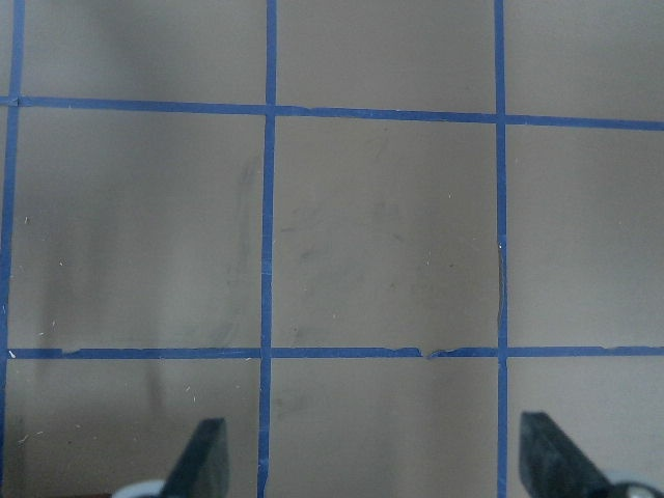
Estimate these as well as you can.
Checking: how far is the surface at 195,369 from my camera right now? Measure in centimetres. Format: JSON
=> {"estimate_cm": 46.0}
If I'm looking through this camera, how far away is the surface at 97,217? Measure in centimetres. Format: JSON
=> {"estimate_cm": 45.6}
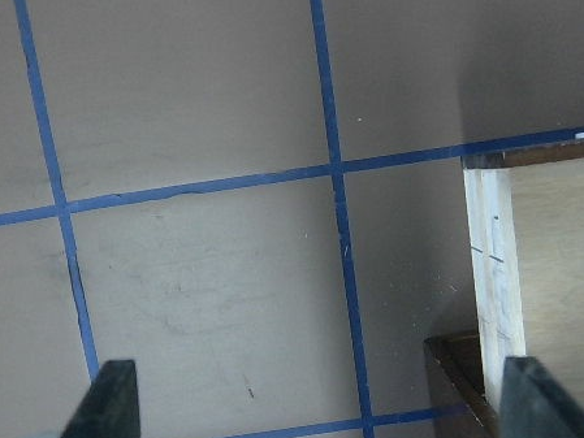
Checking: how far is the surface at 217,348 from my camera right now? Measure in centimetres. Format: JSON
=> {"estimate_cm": 54.3}
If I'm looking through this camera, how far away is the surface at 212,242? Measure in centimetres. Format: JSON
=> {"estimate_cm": 52.7}
